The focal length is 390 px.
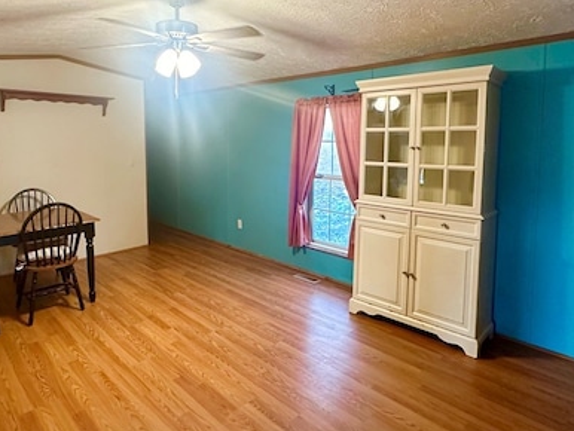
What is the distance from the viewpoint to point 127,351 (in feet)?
8.84

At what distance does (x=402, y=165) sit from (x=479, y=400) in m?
1.54

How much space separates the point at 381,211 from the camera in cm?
325

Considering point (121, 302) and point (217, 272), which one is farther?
point (217, 272)

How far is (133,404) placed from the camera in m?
2.20

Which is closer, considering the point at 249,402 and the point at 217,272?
the point at 249,402

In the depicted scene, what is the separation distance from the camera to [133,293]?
3.64 m

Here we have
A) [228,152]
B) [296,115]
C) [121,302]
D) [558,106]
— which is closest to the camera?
[558,106]

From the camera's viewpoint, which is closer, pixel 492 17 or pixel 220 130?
pixel 492 17

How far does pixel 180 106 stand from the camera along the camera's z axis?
18.1ft

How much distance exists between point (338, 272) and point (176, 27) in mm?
2850

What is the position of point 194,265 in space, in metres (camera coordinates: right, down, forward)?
(-1.12, 0.56, 4.50)

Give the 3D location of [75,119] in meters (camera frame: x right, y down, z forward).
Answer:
(-2.53, -1.14, 4.15)

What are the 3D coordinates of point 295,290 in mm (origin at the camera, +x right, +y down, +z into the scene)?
(30, 693, 3929)

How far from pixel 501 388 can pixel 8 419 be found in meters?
2.79

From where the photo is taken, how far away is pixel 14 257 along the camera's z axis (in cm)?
393

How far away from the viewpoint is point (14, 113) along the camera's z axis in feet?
12.0

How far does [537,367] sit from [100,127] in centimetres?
463

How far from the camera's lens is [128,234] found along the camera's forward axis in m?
4.94

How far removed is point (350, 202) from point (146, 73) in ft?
9.95

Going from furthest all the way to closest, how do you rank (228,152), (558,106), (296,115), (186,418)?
(228,152)
(296,115)
(558,106)
(186,418)

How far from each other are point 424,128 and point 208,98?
10.3 feet

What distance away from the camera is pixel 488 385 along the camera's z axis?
2699 mm
